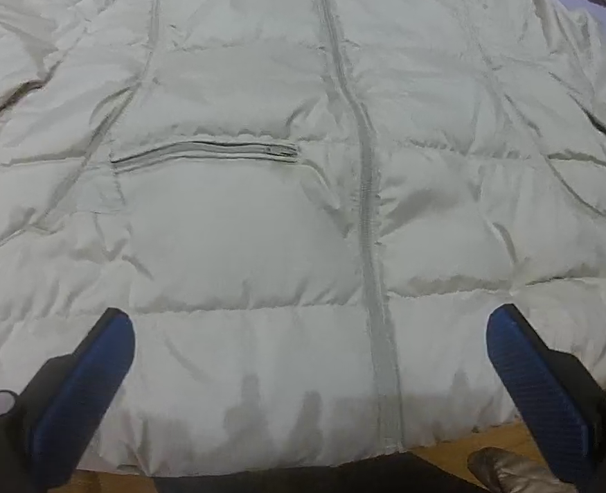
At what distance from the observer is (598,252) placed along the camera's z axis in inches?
11.83

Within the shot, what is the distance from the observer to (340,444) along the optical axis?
22.6cm

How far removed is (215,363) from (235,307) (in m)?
0.033

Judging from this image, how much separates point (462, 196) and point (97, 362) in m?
0.255

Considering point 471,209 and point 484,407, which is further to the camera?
point 471,209

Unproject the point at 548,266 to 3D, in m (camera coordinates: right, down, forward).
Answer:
(0.184, 0.020, 0.284)

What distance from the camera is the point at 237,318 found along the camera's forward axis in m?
0.229

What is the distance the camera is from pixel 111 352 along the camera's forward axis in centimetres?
10.2

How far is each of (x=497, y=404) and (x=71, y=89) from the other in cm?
36.1

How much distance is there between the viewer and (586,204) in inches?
12.07

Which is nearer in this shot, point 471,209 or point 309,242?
point 309,242

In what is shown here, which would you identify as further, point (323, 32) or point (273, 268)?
point (323, 32)

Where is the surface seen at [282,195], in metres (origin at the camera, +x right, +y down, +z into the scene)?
(-0.012, -0.030, 0.249)

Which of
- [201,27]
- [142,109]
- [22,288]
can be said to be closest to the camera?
[22,288]

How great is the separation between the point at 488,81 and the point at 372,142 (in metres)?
0.145

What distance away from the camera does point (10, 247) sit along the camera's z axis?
0.743ft

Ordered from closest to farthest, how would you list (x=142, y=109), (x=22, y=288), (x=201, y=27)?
(x=22, y=288) → (x=142, y=109) → (x=201, y=27)

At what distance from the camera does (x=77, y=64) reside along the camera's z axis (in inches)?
10.74

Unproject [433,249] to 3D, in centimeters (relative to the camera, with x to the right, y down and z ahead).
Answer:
(8.5, 0.3, 27.1)

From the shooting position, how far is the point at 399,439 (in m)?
0.242

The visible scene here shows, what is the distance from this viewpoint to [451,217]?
0.277 metres

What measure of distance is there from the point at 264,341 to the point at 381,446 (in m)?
0.100

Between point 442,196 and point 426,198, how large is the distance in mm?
12
